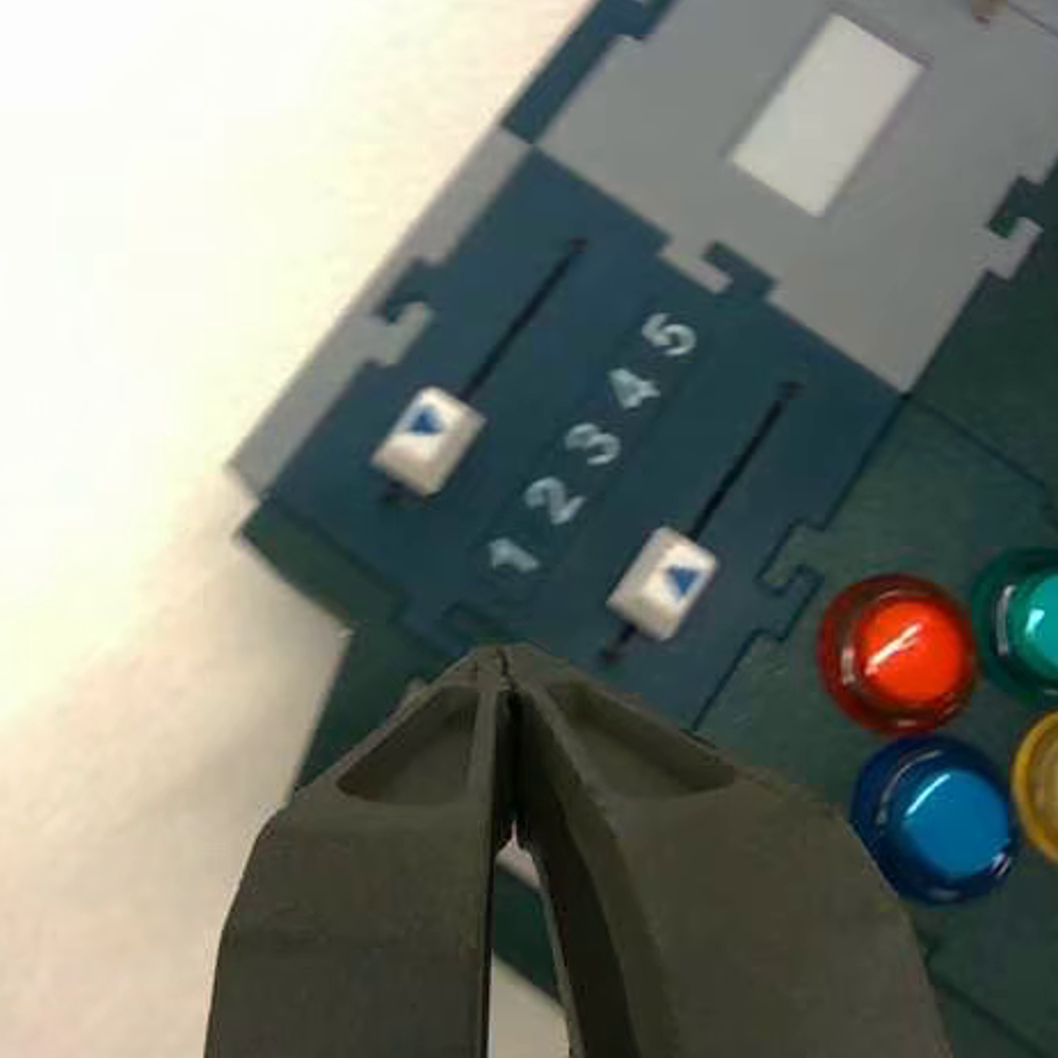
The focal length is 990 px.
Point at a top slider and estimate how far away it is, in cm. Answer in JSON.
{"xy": [426, 439], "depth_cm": 19.3}
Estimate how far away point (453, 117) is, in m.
0.32
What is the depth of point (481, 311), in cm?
21.5
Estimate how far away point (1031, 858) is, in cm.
19.6
